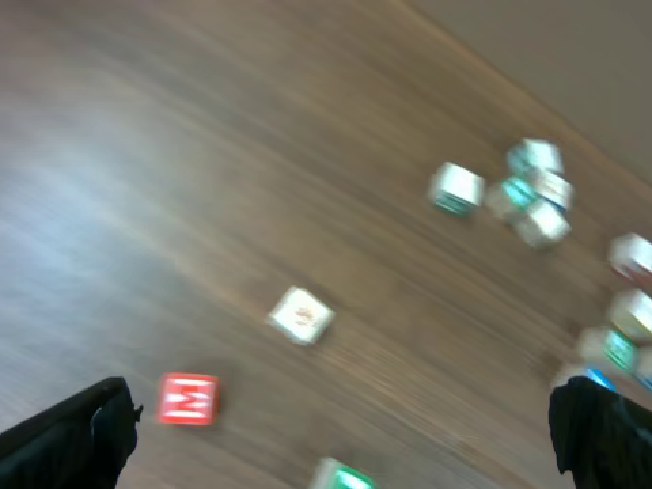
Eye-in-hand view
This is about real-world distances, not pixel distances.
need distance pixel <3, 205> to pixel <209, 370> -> Approximately 18.6 centimeters
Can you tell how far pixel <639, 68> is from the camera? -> Approximately 40.2 centimeters
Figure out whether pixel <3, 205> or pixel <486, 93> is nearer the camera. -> Pixel <3, 205>
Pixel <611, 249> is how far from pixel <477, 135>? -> Approximately 19.2 centimeters
